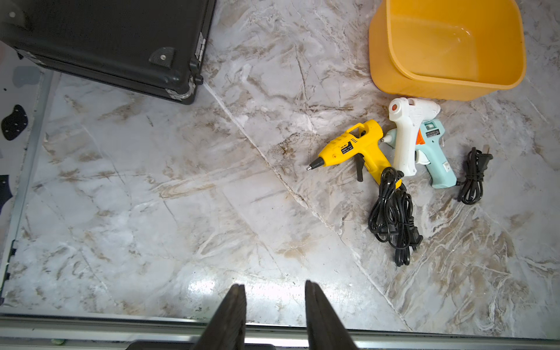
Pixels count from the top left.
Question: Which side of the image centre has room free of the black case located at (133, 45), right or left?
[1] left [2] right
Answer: 2

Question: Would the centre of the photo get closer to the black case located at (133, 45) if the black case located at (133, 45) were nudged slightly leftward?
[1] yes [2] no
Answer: 2

